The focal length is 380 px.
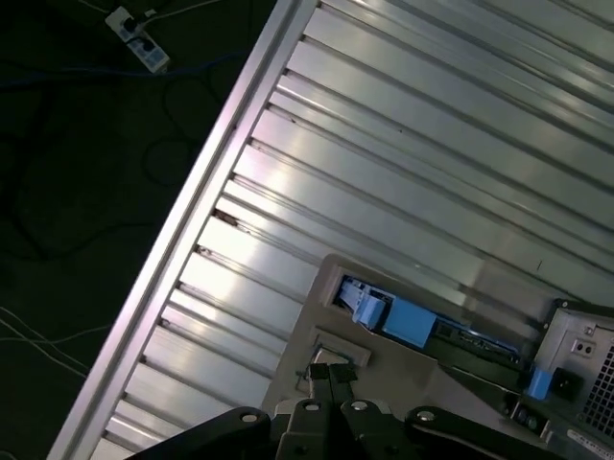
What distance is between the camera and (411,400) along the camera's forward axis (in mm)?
368

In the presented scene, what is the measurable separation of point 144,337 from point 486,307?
1.123 ft

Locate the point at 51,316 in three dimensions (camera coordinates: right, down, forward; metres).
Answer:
(-0.789, 0.257, 1.172)

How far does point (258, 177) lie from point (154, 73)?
1.047 metres

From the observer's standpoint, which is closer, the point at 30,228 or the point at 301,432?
the point at 301,432

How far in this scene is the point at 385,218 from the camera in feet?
1.259

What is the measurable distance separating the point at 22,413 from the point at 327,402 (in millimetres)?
1460

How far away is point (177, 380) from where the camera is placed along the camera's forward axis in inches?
14.57

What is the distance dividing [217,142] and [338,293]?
0.191 meters

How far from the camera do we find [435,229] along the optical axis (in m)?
0.387

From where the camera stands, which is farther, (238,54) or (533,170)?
(238,54)

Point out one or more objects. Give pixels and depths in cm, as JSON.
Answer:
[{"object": "dark floor", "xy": [78, 193], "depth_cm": 118.5}]

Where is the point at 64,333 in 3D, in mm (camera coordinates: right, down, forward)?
(-747, 310, 1172)

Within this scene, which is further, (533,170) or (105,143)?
(105,143)

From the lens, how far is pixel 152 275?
14.64 inches

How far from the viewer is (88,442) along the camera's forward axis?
0.363m

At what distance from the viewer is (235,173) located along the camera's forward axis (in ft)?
1.253

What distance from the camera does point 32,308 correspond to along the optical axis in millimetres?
1170
